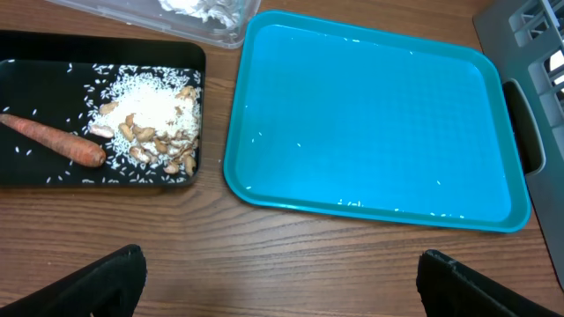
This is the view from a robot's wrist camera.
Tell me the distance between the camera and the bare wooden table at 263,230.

About 33.4 cm.

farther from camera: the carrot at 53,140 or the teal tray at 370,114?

The teal tray is further.

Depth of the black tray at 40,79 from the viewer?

35.3 cm.

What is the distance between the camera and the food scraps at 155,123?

It's about 34.0 cm away.

